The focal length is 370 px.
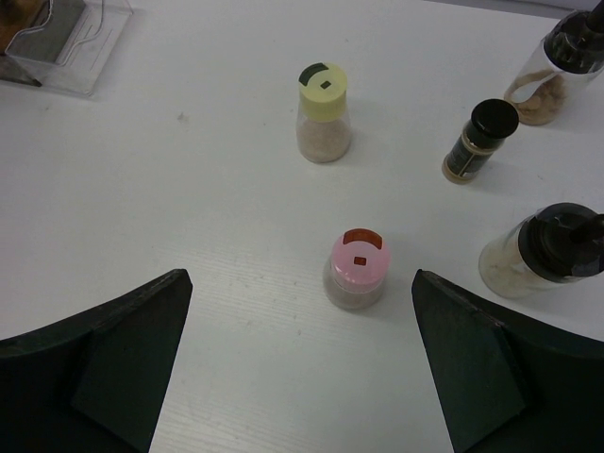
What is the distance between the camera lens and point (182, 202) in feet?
1.426

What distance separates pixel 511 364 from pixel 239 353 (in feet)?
1.092

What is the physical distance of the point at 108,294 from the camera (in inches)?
15.94

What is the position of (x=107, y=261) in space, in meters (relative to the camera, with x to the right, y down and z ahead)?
(-0.216, 0.041, 0.417)

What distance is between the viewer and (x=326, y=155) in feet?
1.385

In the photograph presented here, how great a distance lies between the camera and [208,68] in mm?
496

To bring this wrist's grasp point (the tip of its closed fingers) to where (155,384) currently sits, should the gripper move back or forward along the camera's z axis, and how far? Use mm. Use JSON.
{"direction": "back", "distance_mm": 34}

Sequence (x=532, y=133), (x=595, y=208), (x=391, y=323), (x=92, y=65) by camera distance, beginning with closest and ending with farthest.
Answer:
(x=391, y=323)
(x=595, y=208)
(x=532, y=133)
(x=92, y=65)

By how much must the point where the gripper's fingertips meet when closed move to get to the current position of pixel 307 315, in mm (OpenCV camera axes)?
(9, 73, 235)

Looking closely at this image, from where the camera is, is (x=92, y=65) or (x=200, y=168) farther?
(x=92, y=65)

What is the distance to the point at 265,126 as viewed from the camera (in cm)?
46.1

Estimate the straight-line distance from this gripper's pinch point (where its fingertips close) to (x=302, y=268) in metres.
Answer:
0.253

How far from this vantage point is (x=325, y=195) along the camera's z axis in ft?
1.397

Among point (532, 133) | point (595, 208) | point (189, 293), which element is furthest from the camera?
point (532, 133)

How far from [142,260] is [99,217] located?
0.080 meters

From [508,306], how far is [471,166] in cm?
14.7

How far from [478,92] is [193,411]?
486 mm

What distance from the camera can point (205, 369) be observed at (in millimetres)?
374

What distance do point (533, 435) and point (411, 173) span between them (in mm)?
381

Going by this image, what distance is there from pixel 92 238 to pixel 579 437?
1.525 feet

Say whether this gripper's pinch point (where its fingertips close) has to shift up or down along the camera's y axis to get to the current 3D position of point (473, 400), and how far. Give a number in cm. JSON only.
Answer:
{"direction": "down", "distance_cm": 2.4}

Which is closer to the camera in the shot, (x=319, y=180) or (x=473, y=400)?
(x=473, y=400)

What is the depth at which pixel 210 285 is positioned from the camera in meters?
0.401

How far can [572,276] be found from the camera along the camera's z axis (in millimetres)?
280

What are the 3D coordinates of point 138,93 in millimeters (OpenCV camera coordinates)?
(-213, -174, 490)

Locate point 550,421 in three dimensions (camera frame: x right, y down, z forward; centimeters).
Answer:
(4.5, 3.5, 6.5)

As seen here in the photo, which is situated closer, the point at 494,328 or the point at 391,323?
the point at 494,328
